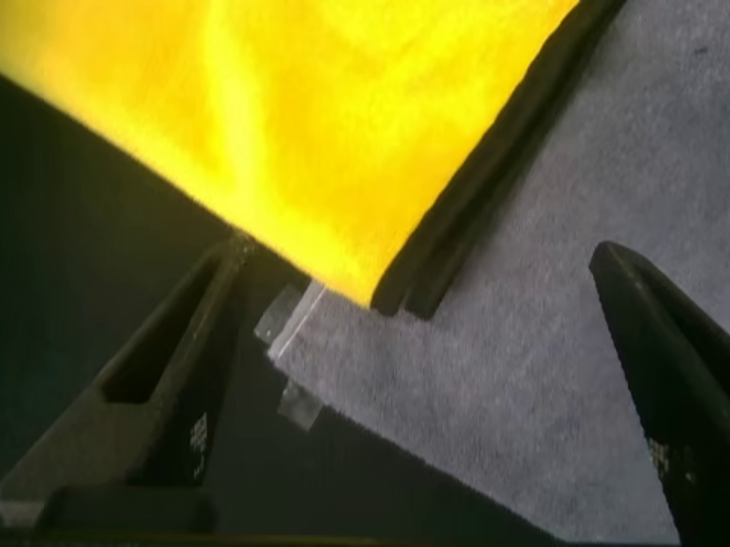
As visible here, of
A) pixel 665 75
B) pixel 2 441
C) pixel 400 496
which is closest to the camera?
pixel 665 75

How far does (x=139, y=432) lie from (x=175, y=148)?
0.418ft

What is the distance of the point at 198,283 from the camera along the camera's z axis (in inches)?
4.15

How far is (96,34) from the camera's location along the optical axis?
17.4 cm

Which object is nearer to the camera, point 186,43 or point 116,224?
point 186,43

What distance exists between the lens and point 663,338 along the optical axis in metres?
0.094

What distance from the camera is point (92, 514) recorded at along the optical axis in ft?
0.210

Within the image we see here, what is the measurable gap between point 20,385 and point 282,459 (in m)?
0.117

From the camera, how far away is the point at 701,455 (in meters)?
0.081

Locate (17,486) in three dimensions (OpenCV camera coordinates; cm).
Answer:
(-4.7, 2.9, 6.7)

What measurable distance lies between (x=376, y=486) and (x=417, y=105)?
146 millimetres

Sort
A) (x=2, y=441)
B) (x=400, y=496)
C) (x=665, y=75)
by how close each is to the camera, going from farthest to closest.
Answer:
(x=2, y=441), (x=400, y=496), (x=665, y=75)

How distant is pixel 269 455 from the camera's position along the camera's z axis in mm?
201

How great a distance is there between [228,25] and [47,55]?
6.7 centimetres

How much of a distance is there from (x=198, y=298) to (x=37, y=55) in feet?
0.453

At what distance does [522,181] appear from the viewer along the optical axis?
0.573 ft

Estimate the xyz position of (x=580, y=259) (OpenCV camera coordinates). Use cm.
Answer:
(7.7, -0.5, 17.4)

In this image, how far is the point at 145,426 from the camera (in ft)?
0.252

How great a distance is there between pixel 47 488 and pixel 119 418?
0.013 m

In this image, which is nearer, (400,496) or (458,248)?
(458,248)

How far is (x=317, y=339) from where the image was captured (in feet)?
0.617

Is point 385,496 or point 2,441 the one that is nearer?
point 385,496

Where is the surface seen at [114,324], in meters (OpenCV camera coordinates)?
(-0.102, 0.021, 0.205)
